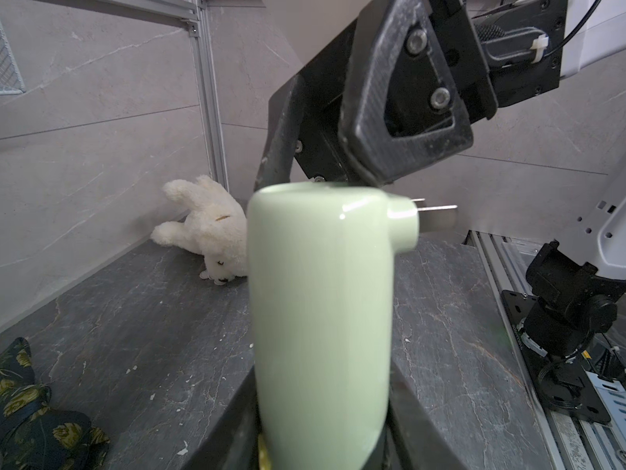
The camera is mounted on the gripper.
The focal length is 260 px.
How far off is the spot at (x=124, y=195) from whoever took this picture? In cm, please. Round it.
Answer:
56 centimetres
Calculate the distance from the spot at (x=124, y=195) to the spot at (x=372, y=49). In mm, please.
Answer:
632 millimetres
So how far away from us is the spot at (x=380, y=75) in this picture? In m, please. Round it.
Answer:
0.08 metres
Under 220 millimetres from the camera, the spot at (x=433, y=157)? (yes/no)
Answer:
yes
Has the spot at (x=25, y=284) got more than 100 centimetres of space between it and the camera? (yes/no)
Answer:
no
